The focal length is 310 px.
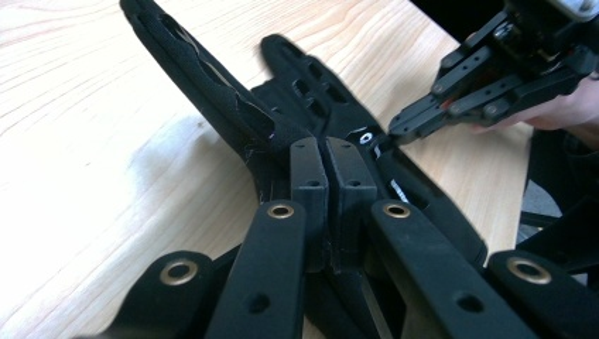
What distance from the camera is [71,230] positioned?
0.135 m

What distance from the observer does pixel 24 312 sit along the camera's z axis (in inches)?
4.62

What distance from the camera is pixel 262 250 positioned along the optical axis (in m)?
0.063

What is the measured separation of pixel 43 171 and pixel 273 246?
0.139 meters

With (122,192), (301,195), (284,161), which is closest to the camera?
(301,195)

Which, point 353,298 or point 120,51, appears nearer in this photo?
point 353,298

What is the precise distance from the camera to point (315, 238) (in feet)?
0.278

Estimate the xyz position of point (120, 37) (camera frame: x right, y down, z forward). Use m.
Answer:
(-0.114, -0.085, 0.194)

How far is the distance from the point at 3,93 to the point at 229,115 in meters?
0.120

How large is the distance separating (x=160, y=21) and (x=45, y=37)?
3.77 inches

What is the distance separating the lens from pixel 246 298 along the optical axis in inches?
2.04

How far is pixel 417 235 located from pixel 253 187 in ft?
0.411

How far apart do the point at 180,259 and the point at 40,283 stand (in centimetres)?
10.3

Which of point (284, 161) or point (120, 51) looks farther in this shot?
point (120, 51)

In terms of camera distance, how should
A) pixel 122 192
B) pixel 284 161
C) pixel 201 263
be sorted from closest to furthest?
1. pixel 201 263
2. pixel 284 161
3. pixel 122 192

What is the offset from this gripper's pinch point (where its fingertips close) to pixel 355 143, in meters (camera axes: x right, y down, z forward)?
(0.029, -0.020, 0.103)

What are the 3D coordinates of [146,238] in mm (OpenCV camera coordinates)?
(-73, 33, 145)

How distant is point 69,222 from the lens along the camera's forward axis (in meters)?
0.136

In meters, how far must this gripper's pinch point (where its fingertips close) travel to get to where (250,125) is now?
0.041

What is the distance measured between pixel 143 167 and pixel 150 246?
0.139 feet

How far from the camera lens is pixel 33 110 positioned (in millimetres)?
153

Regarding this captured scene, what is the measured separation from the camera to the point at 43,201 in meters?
0.136

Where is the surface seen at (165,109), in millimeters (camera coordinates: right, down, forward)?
(-80, -36, 182)

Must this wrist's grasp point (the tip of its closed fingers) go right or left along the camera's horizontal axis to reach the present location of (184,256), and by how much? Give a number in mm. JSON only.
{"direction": "left", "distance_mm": 34}

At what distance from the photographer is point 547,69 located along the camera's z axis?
0.197m

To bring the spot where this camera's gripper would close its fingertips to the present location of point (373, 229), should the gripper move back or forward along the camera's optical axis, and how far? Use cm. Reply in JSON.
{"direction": "back", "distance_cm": 3.7}

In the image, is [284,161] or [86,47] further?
[86,47]
